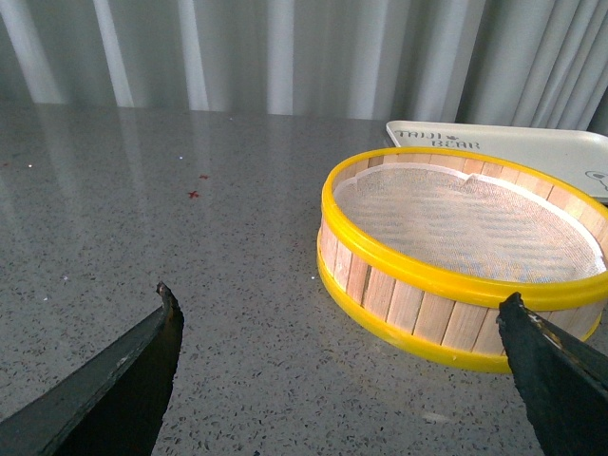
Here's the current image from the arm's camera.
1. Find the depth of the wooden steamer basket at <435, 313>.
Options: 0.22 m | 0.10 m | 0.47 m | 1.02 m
0.22 m
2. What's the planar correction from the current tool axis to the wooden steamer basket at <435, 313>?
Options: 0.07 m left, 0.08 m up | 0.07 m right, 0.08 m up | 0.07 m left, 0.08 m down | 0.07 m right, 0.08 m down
0.07 m right, 0.08 m down
